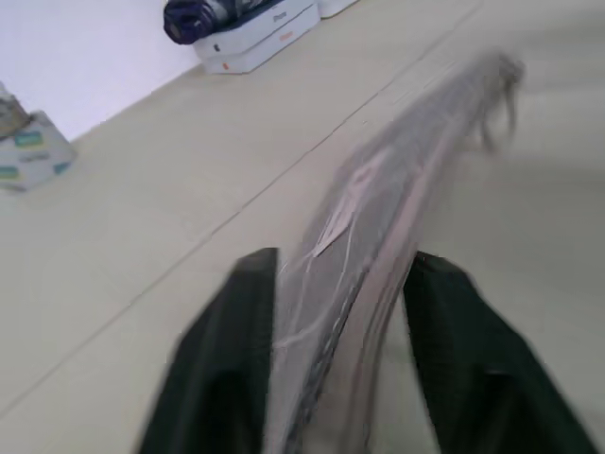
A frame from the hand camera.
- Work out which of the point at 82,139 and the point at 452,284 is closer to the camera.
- The point at 452,284, it seems.
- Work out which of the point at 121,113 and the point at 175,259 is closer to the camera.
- The point at 175,259, it seems.
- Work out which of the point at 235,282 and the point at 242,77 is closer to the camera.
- The point at 235,282, it seems.
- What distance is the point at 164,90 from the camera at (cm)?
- 58.4 centimeters, roughly.
